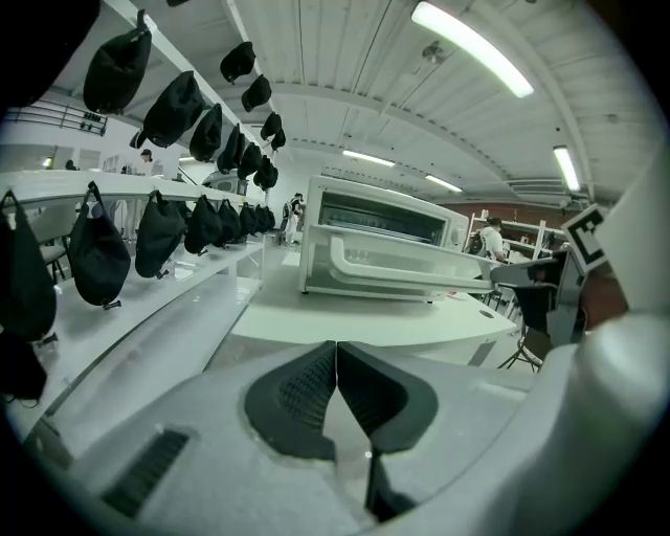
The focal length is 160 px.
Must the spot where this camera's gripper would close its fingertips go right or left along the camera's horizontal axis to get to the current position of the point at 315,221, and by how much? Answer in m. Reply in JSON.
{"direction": "left", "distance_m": 0.048}

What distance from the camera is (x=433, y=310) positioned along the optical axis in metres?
0.40

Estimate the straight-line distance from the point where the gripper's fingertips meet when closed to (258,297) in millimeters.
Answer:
290

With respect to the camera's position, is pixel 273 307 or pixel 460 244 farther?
pixel 460 244

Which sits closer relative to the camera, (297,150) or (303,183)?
(297,150)

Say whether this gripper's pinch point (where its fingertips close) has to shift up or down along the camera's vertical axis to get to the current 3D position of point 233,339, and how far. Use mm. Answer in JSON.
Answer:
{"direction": "down", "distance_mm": 67}

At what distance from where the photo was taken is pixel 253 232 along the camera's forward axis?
1.05 metres

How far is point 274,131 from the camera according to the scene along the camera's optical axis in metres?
1.01

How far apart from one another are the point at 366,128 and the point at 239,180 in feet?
8.98

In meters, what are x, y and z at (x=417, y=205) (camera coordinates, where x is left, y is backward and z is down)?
(-0.187, -0.324, -0.137)

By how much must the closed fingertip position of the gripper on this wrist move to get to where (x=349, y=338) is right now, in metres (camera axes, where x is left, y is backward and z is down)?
(-0.016, -0.147, 0.073)

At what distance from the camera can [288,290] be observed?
1.285 feet

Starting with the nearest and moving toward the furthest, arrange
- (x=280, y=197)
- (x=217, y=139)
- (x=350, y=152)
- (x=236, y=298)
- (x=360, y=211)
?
(x=360, y=211), (x=217, y=139), (x=236, y=298), (x=350, y=152), (x=280, y=197)

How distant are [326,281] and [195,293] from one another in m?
1.47

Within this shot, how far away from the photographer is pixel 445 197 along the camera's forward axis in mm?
4462

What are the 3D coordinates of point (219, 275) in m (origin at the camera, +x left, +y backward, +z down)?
(1.325, -1.574, 0.119)

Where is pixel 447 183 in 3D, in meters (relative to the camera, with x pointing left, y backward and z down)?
(-2.893, -3.293, -2.110)

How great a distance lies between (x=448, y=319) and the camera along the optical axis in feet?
1.17

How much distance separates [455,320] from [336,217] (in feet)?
1.36

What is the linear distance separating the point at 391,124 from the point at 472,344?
3.33 m

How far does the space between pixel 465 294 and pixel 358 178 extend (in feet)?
16.27

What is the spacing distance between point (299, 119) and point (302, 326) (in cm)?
371.2

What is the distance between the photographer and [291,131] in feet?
9.42

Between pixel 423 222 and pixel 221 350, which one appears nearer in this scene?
pixel 423 222

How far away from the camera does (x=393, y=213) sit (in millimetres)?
357

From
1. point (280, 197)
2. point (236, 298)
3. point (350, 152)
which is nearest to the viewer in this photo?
point (236, 298)

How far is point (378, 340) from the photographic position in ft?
0.85
